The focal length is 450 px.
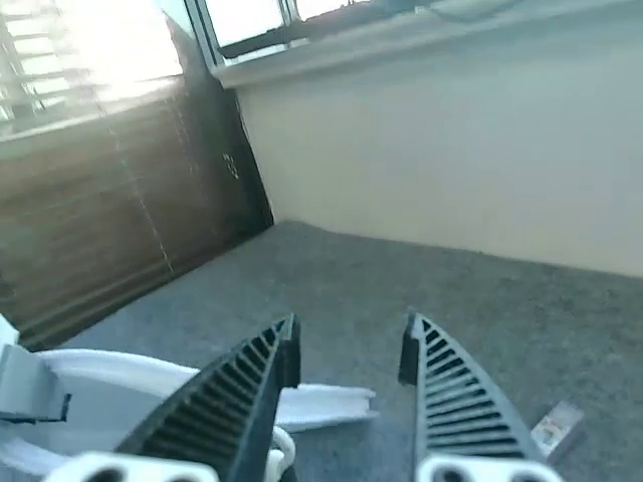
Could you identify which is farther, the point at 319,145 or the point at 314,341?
the point at 319,145

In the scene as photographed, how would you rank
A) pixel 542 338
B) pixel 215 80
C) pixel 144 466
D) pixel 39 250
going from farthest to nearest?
pixel 215 80 → pixel 39 250 → pixel 542 338 → pixel 144 466

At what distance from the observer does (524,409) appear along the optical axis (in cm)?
31.3

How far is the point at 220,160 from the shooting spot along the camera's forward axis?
0.722 meters

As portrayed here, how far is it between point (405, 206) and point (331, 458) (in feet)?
1.152

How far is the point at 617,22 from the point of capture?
0.345 meters

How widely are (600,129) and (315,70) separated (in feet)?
1.104

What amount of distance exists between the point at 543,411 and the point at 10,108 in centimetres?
63.4

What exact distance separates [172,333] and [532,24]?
48.0cm

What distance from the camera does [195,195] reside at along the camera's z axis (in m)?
0.706

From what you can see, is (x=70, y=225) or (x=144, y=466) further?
(x=70, y=225)

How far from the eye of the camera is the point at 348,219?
0.679 metres

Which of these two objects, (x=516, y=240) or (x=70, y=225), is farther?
(x=70, y=225)

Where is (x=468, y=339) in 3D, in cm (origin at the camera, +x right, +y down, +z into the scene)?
(11.7, 8.5, 39.3)

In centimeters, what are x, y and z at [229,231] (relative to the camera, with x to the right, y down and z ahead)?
(-17.3, -1.7, 75.1)

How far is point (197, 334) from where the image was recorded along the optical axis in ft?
1.673

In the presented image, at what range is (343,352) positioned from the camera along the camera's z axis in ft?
1.364

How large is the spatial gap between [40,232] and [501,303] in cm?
55.0

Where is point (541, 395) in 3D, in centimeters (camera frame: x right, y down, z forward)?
(14.6, 10.9, 32.1)

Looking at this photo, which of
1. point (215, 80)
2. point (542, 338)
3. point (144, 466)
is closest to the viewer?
point (144, 466)

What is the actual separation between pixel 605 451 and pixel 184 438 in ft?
0.928

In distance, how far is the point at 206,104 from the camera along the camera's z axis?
2.278 ft

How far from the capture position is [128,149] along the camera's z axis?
2.073ft
